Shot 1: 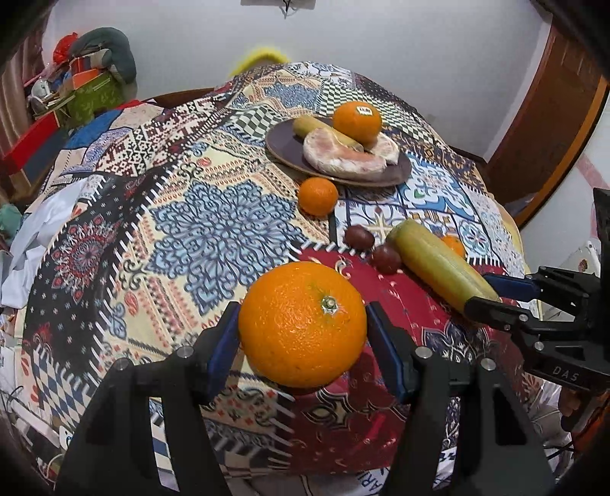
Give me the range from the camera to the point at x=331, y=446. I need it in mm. The camera is 94 mm from the point at x=331, y=446.
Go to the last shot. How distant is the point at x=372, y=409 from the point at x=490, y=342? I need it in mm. About 119 mm apart.
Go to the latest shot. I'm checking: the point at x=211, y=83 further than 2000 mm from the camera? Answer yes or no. no
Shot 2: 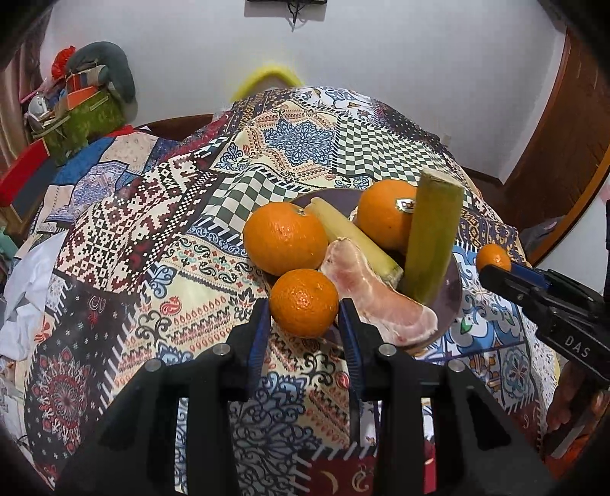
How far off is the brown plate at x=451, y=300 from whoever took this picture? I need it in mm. 177 mm from the camera.
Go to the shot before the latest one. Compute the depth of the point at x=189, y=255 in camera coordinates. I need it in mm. 160 mm.
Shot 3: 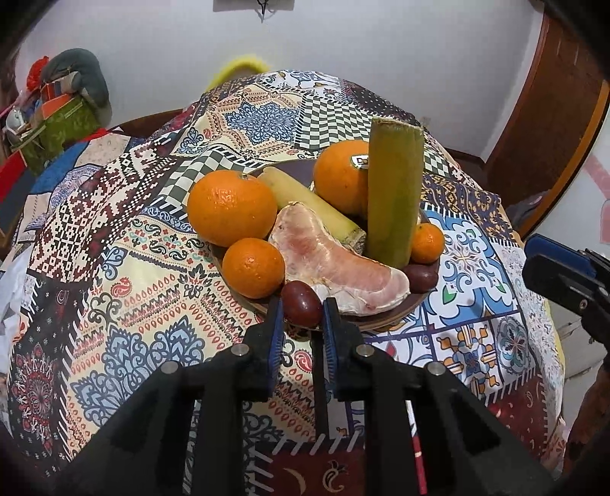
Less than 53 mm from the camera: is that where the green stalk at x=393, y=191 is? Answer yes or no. no
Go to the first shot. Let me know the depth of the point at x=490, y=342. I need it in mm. About 138 mm from the camera.
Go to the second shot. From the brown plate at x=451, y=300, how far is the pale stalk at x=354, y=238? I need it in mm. About 107 mm apart.
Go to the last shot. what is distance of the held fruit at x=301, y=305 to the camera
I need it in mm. It's 120 mm away.
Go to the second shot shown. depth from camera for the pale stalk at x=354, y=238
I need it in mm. It's about 187 mm away.
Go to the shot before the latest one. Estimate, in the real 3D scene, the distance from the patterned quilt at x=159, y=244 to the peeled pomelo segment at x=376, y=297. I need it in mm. Roughly 188 mm in a straight line.
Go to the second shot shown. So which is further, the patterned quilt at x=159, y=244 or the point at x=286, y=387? The patterned quilt at x=159, y=244.
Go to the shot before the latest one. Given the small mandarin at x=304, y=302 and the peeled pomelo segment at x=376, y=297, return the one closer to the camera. Looks like the small mandarin.
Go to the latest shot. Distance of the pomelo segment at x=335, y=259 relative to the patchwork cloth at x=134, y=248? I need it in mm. 148 mm
